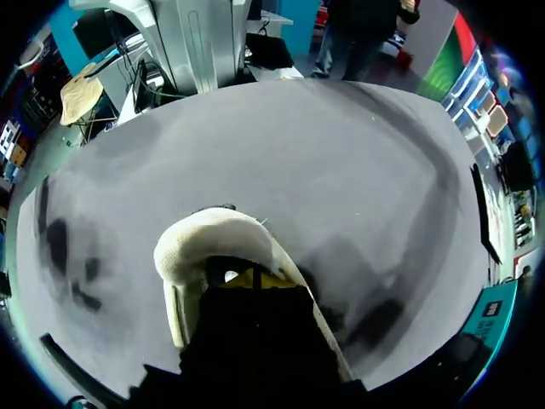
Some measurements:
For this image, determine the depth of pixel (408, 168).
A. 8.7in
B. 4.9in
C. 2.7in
A

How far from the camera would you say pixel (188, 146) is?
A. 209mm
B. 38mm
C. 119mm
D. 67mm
A

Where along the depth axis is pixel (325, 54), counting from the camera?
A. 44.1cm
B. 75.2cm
B

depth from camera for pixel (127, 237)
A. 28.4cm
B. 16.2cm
B

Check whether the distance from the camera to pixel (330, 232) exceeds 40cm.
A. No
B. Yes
A

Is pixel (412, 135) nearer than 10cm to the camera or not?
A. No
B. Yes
A

